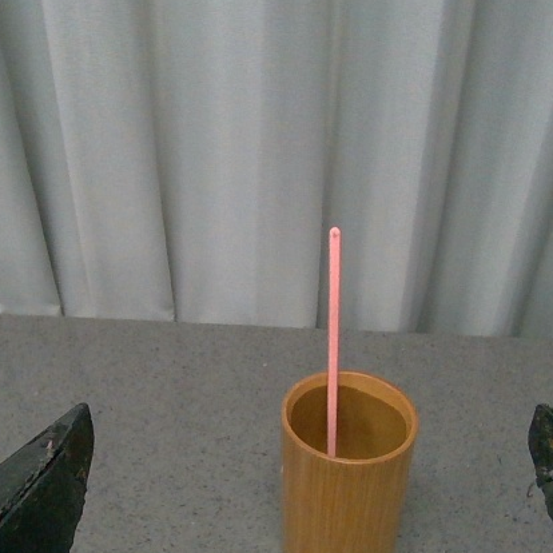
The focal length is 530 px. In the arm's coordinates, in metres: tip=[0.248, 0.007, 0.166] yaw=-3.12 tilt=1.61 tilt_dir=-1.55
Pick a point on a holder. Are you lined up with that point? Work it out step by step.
Holder: at (349, 485)
Spot straight below the gripper: below the image
Error right in the image ~ 0.038 m
Error up in the image ~ 0.139 m
Image right, in the arm's axes = (cos(yaw), sin(yaw)) = (cos(-3.12), sin(-3.12)) = (-1.000, -0.022)
Image up, in the arm's axes = (-sin(yaw), cos(yaw)) = (0.022, -1.000)
Move = error right * image right + error up * image up = 0.038 * (-1.000, -0.022) + 0.139 * (0.022, -1.000) = (-0.035, -0.140) m
Goal = tip + move = (0.248, 0.007) + (-0.035, -0.140) = (0.213, -0.133) m
Length of the move = sqrt((-0.035)**2 + (-0.140)**2) = 0.144 m
Lined up (within 0.02 m)? 0.144 >= 0.02, so no
